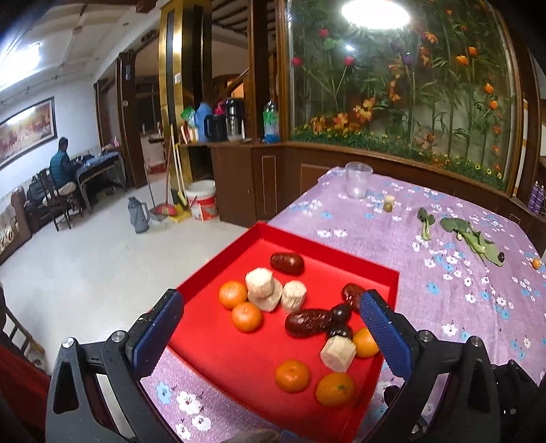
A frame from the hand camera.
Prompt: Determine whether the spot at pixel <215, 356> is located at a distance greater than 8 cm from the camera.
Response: Yes.

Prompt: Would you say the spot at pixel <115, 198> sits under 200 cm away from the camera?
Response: No.

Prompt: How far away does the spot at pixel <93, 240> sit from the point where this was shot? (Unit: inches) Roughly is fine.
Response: 68 in.

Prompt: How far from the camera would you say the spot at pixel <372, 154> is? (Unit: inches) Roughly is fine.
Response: 46 in.

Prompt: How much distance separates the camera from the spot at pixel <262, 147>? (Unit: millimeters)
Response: 1445 mm.

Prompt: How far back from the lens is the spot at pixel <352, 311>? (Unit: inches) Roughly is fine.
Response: 9 in.

